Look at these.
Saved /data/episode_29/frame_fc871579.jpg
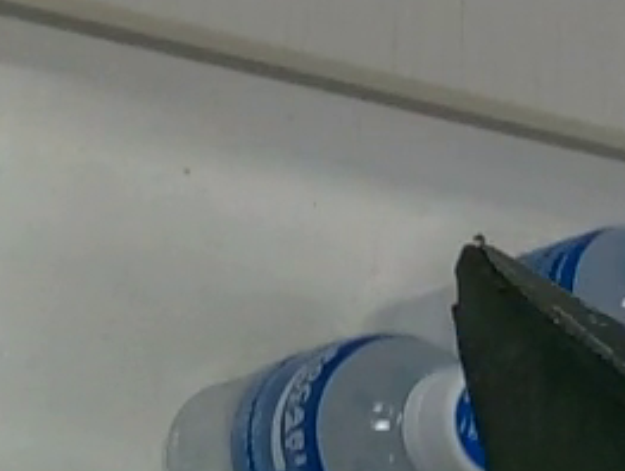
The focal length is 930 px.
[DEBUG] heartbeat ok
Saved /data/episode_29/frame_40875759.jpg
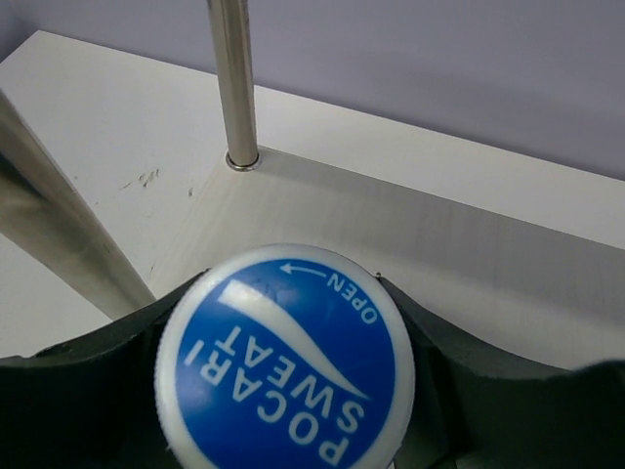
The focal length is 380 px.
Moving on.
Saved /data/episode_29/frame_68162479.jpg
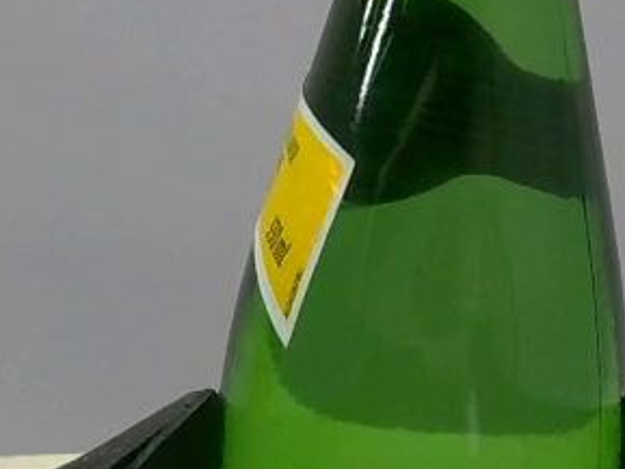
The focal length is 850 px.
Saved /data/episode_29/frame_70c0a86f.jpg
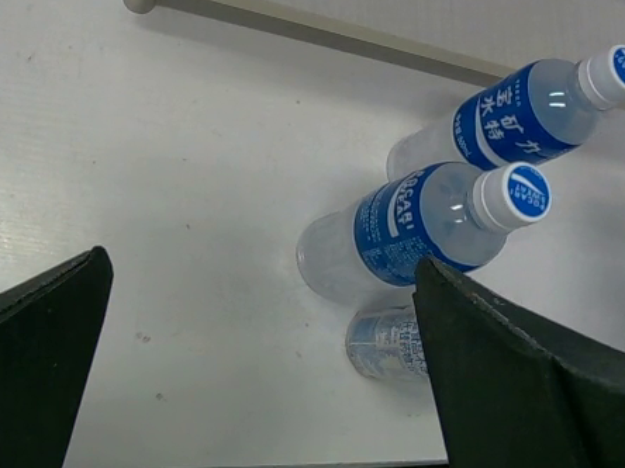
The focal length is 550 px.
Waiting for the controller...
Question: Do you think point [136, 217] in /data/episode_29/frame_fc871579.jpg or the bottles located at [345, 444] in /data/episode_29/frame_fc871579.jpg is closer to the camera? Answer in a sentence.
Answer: From the camera's viewpoint, the closer of point [136, 217] in /data/episode_29/frame_fc871579.jpg and the bottles located at [345, 444] in /data/episode_29/frame_fc871579.jpg is the bottles located at [345, 444] in /data/episode_29/frame_fc871579.jpg.

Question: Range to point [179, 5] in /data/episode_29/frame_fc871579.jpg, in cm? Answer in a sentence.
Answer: Along the camera's viewing axis, point [179, 5] in /data/episode_29/frame_fc871579.jpg is 38.6 cm out.

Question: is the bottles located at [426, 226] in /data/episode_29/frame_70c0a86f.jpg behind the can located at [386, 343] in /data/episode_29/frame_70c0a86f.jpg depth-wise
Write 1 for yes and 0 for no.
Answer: 0

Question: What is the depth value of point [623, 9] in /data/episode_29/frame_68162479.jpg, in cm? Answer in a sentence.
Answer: The distance from the camera to point [623, 9] in /data/episode_29/frame_68162479.jpg comes out to 42.1 cm.

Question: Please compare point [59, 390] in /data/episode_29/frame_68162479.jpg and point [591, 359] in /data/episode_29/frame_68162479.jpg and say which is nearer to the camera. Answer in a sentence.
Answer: Out of point [59, 390] in /data/episode_29/frame_68162479.jpg and point [591, 359] in /data/episode_29/frame_68162479.jpg, closest to the camera is point [591, 359] in /data/episode_29/frame_68162479.jpg.

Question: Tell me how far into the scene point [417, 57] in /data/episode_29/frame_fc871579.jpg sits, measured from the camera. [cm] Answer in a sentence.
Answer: Point [417, 57] in /data/episode_29/frame_fc871579.jpg lies at roughly 42.8 cm from the camera.

